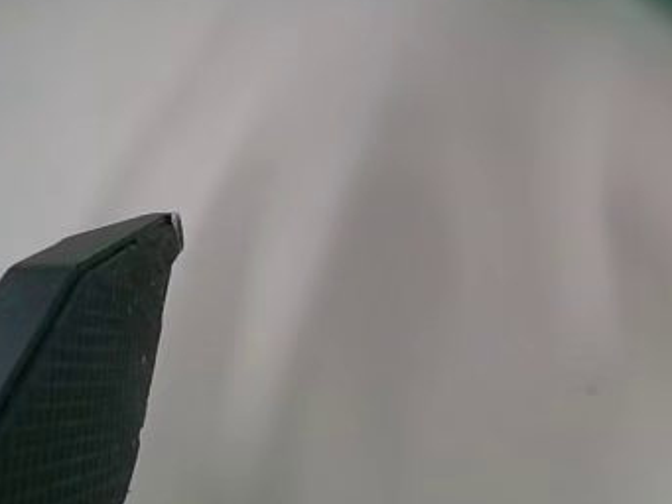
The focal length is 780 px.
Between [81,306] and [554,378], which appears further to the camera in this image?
[554,378]

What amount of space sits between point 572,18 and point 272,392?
0.132m

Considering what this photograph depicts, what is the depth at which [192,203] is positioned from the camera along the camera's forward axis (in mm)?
183

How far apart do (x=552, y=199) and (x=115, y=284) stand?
0.112 meters

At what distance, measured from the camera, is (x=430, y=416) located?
0.477 feet

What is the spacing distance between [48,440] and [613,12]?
0.189 m

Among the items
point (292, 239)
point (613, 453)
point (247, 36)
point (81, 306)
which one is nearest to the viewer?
point (81, 306)

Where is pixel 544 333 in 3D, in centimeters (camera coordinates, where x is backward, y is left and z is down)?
(-15.2, -4.1, 1.6)

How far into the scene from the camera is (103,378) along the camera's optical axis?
8.2 cm

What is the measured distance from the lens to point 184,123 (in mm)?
199

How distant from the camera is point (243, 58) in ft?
0.695

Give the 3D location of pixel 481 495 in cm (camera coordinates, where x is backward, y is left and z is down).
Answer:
(-13.6, -2.5, 4.1)

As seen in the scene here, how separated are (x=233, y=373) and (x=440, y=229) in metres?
0.053

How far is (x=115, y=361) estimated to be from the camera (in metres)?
0.085

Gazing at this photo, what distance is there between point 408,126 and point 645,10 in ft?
0.262

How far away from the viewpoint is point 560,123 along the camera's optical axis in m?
0.185

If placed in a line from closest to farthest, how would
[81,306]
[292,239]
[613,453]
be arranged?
1. [81,306]
2. [613,453]
3. [292,239]

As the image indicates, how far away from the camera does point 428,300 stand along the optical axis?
0.525ft

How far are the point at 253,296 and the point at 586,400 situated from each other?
0.069 m

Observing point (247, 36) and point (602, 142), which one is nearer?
point (602, 142)

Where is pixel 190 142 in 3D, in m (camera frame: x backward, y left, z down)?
(-0.195, 0.036, -0.027)

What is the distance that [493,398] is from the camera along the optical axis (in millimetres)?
146

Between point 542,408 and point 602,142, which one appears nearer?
point 542,408
